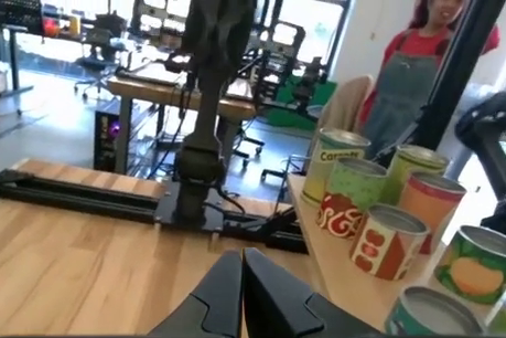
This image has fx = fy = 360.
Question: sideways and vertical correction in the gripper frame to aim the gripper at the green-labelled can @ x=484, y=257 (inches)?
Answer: 10 in to the right, then 4 in down

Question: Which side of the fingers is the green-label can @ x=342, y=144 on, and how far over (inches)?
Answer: 6 in to the right

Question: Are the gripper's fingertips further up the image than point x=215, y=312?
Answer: yes

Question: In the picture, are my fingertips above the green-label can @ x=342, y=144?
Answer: no

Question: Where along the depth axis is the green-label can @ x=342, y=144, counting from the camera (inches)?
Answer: 18 in

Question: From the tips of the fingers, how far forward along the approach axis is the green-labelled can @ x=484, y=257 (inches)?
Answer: 8 in

